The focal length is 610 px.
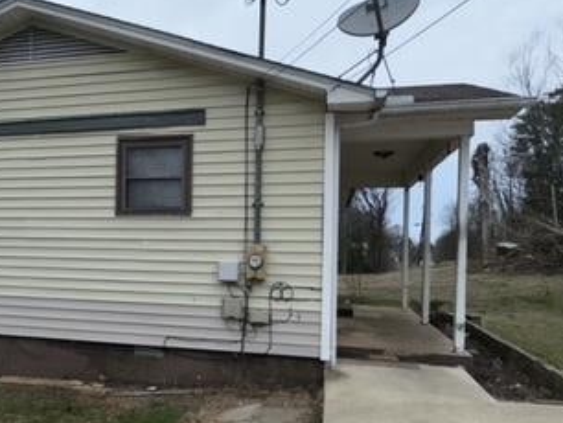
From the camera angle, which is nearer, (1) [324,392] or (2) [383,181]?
(1) [324,392]

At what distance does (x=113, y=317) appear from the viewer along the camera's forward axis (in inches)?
234

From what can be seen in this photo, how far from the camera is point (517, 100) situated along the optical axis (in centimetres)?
610

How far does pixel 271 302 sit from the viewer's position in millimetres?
5723

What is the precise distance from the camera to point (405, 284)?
35.7 feet

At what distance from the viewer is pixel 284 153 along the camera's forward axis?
5.77 metres

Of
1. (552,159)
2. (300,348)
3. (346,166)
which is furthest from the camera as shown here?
(552,159)

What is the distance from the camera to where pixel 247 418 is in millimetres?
4805

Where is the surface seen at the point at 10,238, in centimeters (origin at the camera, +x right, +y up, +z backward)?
(-292, -28, -613)

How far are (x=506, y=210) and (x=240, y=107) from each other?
913 inches

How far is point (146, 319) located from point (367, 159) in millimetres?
4189

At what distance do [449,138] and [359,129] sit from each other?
40.2 inches

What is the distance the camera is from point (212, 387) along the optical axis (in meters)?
5.75

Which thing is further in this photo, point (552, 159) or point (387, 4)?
point (552, 159)

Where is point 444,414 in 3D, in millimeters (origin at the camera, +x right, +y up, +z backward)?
(1098, -1416, -4401)

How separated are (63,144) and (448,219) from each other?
102 ft

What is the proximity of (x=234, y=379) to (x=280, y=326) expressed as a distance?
69 cm

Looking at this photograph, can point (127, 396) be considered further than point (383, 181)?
No

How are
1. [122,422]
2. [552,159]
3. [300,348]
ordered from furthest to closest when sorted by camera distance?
[552,159], [300,348], [122,422]

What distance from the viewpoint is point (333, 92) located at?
5.57m

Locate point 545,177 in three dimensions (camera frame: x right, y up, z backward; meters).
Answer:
(9.04, 1.11, -23.68)

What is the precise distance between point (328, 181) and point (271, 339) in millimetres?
1548

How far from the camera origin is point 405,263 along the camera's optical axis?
10.9m
